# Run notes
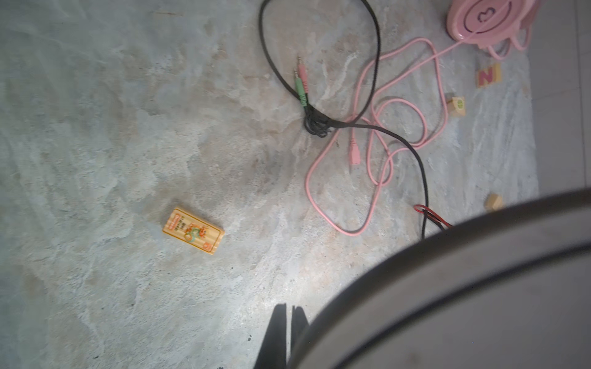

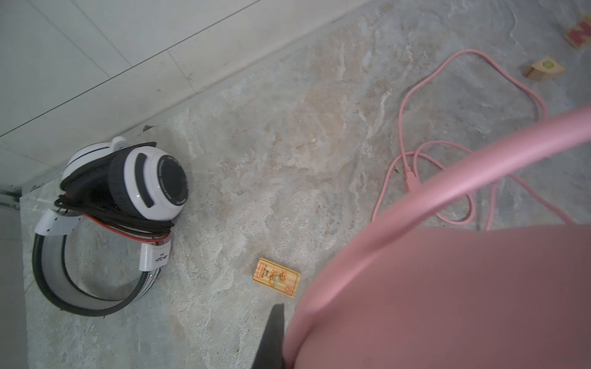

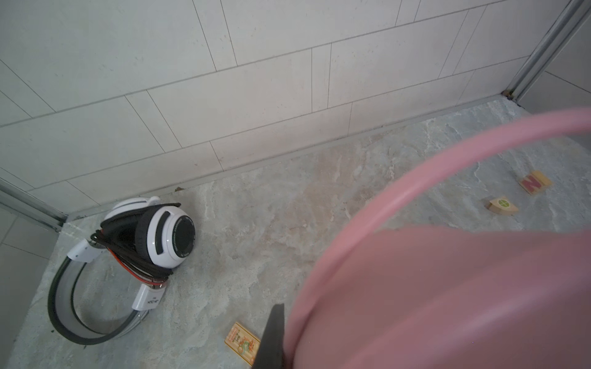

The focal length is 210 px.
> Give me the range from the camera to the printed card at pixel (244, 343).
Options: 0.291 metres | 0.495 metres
0.291 metres
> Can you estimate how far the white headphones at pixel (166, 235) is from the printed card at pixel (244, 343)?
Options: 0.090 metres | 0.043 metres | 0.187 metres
0.187 metres
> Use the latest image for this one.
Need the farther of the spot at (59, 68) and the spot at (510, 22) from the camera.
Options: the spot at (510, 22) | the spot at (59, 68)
the spot at (510, 22)
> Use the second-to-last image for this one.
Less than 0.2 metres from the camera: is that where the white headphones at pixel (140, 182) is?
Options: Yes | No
No
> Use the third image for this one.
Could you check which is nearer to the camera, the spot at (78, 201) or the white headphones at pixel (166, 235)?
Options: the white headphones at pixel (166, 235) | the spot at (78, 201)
the white headphones at pixel (166, 235)
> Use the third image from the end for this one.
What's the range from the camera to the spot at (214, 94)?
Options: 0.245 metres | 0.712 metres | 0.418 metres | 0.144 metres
0.245 metres
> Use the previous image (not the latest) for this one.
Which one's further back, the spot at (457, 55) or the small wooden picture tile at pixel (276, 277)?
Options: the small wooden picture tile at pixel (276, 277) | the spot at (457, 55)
the spot at (457, 55)
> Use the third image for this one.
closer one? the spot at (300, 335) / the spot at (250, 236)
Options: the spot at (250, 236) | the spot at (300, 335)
the spot at (300, 335)
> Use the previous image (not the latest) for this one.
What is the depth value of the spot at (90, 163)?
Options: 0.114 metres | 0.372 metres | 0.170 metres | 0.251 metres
0.251 metres
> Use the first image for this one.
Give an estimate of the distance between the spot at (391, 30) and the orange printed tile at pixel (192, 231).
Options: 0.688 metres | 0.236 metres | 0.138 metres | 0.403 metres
0.403 metres
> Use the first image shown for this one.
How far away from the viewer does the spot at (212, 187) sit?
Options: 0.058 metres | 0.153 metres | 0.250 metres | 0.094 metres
0.250 metres
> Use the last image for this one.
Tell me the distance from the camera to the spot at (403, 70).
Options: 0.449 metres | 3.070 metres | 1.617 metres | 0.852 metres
0.449 metres
